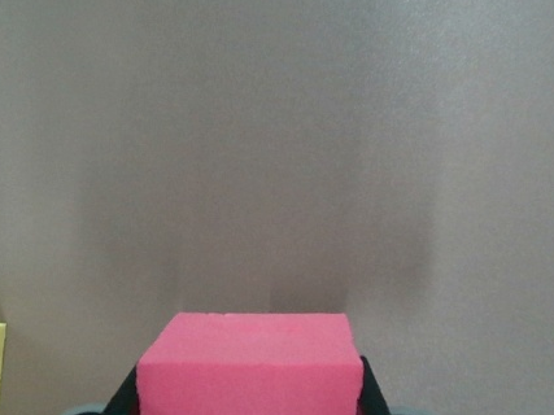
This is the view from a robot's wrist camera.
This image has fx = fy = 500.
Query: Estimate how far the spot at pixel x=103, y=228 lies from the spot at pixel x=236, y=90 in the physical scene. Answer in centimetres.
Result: 8.3 centimetres
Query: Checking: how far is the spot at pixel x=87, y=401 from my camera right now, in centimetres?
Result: 21.3 centimetres
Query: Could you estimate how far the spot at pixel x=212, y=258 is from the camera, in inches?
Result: 8.3 inches
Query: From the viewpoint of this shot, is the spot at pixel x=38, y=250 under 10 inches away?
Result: Yes
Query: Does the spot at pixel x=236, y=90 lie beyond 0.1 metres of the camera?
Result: Yes
